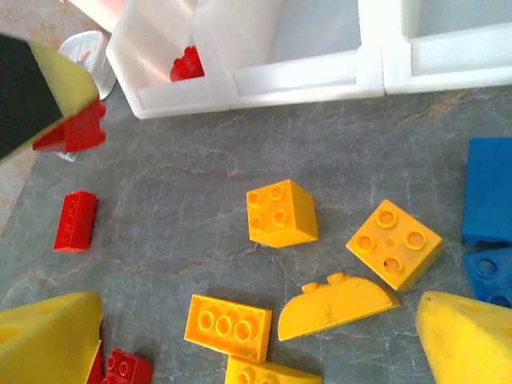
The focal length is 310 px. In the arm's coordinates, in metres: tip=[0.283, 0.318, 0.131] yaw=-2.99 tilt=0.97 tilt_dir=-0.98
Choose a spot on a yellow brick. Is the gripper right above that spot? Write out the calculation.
Yellow brick: pixel (392, 243)
Where the gripper would land: (346, 311)
Gap right in the image ≈ 0.028 m
Gap up in the image ≈ 0.029 m
Image right, in the arm's axes = (cos(yaw), sin(yaw)) = (cos(-2.99), sin(-2.99)) = (-0.989, -0.151)
Image up, in the arm's axes = (-sin(yaw), cos(yaw)) = (0.151, -0.989)
Move = gap right * image right + gap up * image up = 0.028 * (-0.989, -0.151) + 0.029 * (0.151, -0.989) = (-0.023, -0.033) m
Target = tip + move = (0.283, 0.318) + (-0.023, -0.033) = (0.260, 0.285) m
Length of the move = sqrt((-0.023)^2 + (-0.033)^2) = 0.040 m
Lined up (within 0.02 m)? 0.040 >= 0.02, so no
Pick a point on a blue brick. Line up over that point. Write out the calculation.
Blue brick: pixel (488, 200)
Where the gripper would land: (346, 311)
Gap right in the image ≈ 0.071 m
Gap up in the image ≈ 0.046 m
Image right, in the arm's axes = (cos(yaw), sin(yaw)) = (cos(-2.99), sin(-2.99)) = (-0.989, -0.151)
Image up, in the arm's axes = (-sin(yaw), cos(yaw)) = (0.151, -0.989)
Move = gap right * image right + gap up * image up = 0.071 * (-0.989, -0.151) + 0.046 * (0.151, -0.989) = (-0.063, -0.056) m
Target = tip + move = (0.283, 0.318) + (-0.063, -0.056) = (0.220, 0.262) m
Length of the move = sqrt((-0.063)^2 + (-0.056)^2) = 0.084 m
Lined up before moving (within 0.02 m)? 0.084 >= 0.02, so no
